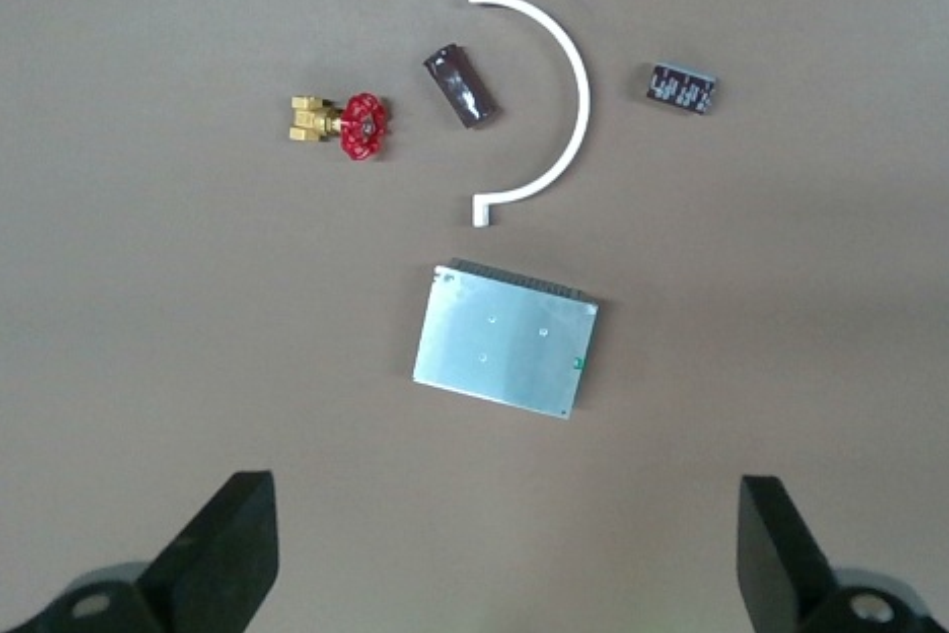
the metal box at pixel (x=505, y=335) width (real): 12.8 centimeters
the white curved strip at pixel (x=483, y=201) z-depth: 61.8 centimeters
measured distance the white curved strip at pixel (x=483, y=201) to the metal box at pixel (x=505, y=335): 10.7 centimeters
